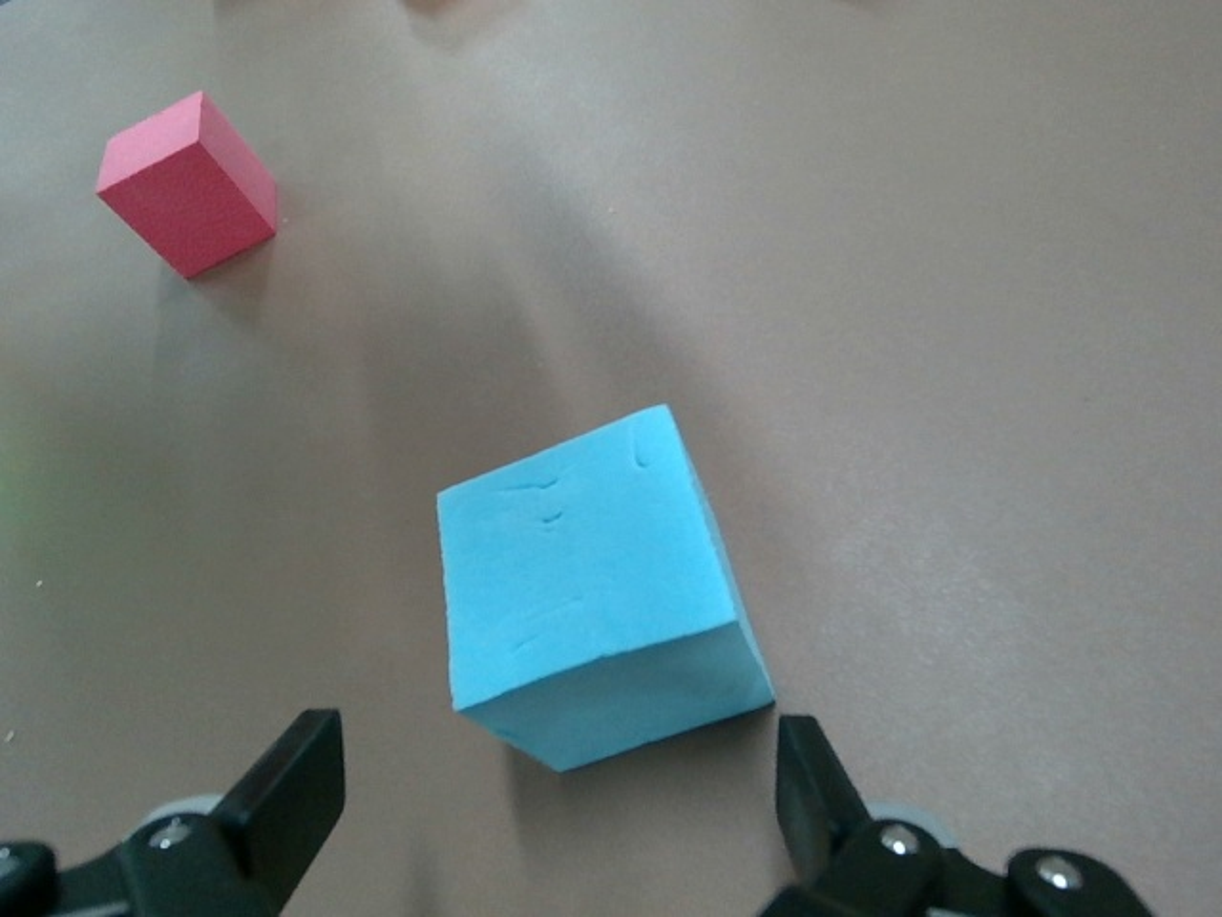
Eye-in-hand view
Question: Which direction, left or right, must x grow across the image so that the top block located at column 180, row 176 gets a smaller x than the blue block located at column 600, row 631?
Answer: Right.

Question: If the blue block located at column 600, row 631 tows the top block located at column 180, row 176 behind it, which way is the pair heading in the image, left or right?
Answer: Right.

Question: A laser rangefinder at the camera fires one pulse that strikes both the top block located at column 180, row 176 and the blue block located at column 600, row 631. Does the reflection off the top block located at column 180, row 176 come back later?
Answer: Yes.

